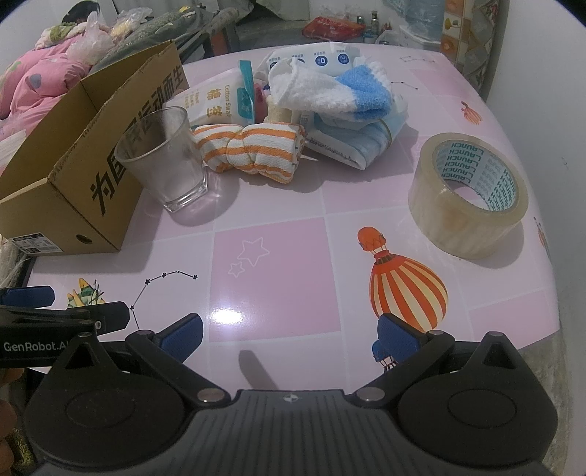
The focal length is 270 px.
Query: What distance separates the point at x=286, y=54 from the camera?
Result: Approximately 26.1 cm.
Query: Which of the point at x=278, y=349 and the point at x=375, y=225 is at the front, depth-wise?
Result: The point at x=278, y=349 is in front.
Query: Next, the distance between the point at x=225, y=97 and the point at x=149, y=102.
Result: 11.2 cm
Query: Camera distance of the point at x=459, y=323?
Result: About 17.6 cm.
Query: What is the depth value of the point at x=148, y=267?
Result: I'd say 23.7 cm.
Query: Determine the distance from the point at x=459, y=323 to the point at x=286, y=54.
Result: Somewhere around 32.9 cm.
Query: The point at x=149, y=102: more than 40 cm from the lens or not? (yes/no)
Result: no
